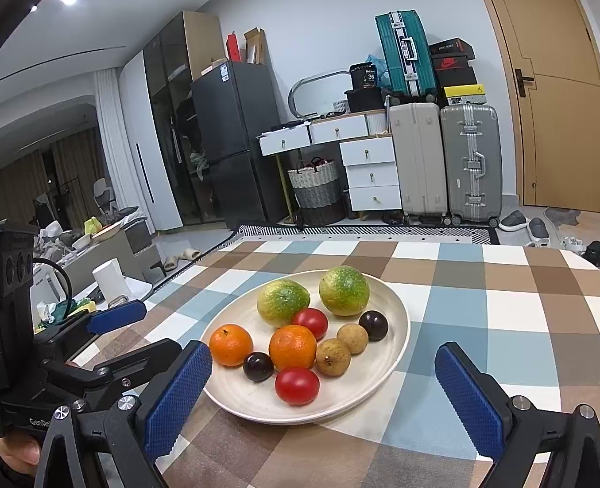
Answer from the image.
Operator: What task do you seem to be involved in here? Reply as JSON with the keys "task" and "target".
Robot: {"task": "picking up or sorting items with a gripper", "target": "fruit on the plate"}
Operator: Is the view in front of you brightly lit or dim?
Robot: Brightly lit
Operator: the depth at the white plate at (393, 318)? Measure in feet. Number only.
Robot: 0.8
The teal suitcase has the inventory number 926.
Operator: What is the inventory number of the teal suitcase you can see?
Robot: 926
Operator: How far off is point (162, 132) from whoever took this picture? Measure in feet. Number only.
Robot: 9.1
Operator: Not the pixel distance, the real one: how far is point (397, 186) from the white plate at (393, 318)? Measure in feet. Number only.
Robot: 5.5
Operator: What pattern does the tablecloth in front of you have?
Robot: It has a checked pattern of blue, brown and white blocks.
